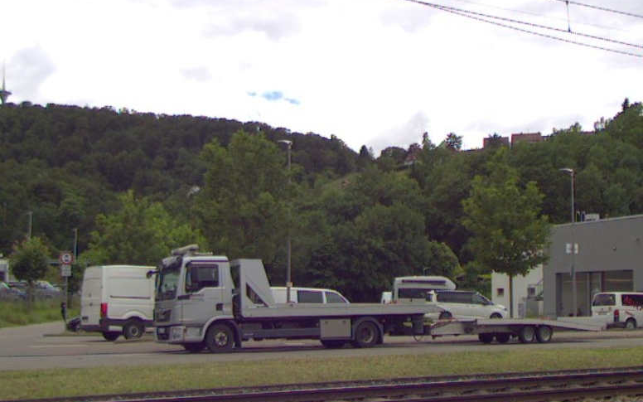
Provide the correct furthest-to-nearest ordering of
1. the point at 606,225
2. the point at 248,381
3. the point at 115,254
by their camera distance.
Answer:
the point at 606,225 → the point at 115,254 → the point at 248,381

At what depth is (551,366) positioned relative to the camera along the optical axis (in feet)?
47.4

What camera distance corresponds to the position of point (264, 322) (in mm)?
22679

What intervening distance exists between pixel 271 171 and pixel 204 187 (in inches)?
102

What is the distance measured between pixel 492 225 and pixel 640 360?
17827mm

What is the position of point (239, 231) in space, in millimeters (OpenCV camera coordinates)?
(-3141, 1121, 30732)

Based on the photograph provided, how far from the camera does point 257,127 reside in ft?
98.3

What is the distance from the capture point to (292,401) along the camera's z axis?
374 inches

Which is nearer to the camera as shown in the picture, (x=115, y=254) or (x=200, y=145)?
(x=200, y=145)

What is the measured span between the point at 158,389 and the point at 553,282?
58.2 meters

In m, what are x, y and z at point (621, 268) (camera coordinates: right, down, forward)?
(25.18, 5.52, 69.43)

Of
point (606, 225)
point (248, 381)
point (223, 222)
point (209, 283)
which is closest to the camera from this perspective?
point (248, 381)

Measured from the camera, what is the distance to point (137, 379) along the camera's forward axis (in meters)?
11.4

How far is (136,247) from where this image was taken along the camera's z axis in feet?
117

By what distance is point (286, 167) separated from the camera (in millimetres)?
29087

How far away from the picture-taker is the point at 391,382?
12.0 meters

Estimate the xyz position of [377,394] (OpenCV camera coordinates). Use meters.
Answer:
(0.69, 2.32, 10.01)

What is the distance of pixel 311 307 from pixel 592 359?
30.0 feet

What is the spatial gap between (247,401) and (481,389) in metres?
3.14

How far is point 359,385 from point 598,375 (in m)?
4.63

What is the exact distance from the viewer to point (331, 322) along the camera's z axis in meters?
23.1

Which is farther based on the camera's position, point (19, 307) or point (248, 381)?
point (19, 307)

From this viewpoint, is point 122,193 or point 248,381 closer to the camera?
point 248,381
